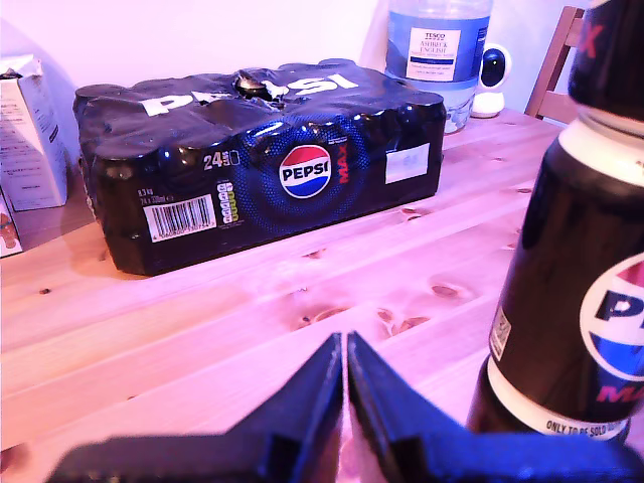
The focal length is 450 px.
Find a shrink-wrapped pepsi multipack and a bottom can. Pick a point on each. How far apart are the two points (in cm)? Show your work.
Shrink-wrapped pepsi multipack: pixel (263, 166), depth ≈ 44.2 cm
Bottom can: pixel (578, 301), depth ≈ 15.5 cm
Difference in the image plane ≈ 17.7 cm
Depth difference = 44.2 - 15.5 = 28.7 cm
Straight-line distance = √(difference in the image plane² + depth difference²) = √(17.7² + 28.7²) = 33.7 cm
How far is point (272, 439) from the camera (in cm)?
5.8
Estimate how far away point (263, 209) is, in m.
0.461
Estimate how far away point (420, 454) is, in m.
0.058
